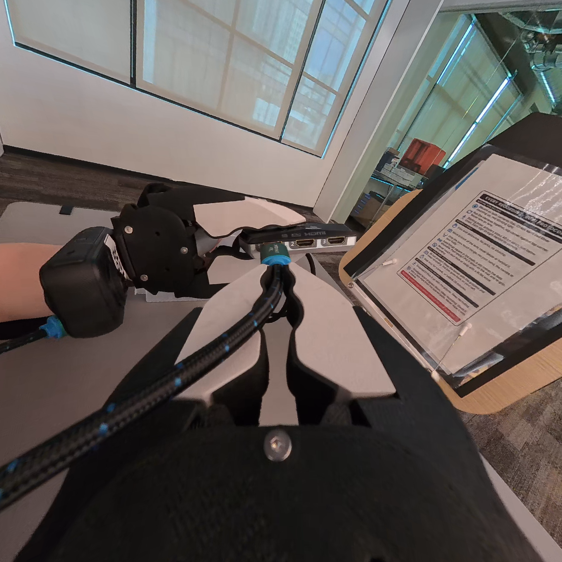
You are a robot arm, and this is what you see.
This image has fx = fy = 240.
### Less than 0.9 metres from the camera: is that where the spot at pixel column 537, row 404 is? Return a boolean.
false

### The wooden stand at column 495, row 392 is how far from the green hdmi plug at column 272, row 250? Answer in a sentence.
It's about 0.37 metres.

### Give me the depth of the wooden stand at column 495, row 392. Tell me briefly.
Close to 0.31 metres.

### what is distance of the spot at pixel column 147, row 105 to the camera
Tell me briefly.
Looks like 2.15 metres.

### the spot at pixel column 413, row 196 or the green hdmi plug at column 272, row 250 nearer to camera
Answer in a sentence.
The green hdmi plug at column 272, row 250 is nearer.

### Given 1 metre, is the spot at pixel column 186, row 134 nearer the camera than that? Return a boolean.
false

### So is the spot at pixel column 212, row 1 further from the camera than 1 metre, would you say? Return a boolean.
true

